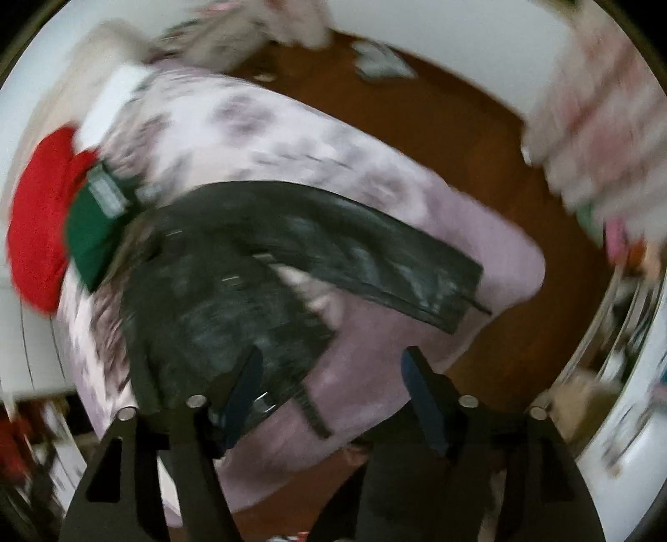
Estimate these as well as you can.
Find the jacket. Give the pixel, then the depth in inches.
[250, 284], 18 inches
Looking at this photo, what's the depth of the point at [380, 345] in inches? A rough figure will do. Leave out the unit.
16
